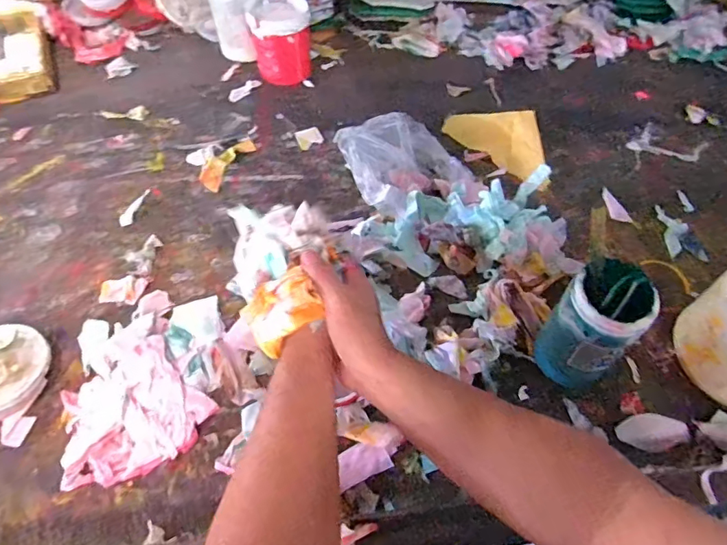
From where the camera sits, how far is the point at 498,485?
0.422 m

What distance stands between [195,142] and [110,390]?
1.509 feet

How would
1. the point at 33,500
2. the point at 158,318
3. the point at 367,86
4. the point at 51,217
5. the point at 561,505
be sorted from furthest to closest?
the point at 367,86 → the point at 51,217 → the point at 158,318 → the point at 33,500 → the point at 561,505

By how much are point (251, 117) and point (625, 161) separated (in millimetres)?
692

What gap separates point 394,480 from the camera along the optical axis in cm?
60.1

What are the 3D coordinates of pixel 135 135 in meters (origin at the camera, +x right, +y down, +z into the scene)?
(-0.397, -0.241, 0.910)

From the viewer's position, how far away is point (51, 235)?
78.3cm

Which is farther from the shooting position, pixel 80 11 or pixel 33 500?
pixel 80 11

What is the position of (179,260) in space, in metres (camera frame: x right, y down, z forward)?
(-0.268, -0.018, 0.755)

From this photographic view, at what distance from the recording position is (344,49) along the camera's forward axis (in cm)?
105.2

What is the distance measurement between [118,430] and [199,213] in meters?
0.350

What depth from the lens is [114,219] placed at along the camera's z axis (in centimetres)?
80.5

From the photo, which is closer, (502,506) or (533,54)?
(502,506)

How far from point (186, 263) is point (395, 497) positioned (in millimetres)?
438

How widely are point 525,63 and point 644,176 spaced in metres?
0.370

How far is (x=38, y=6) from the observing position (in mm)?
1049

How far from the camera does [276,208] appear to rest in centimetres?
57.0

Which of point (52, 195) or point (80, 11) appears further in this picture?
point (80, 11)

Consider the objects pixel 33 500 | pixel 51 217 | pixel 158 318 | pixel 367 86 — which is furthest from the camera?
pixel 367 86

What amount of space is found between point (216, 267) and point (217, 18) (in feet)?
1.779

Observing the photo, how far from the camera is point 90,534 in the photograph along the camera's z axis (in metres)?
0.571

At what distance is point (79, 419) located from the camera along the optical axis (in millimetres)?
612

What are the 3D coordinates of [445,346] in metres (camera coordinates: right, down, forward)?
(0.106, 0.095, 0.632)
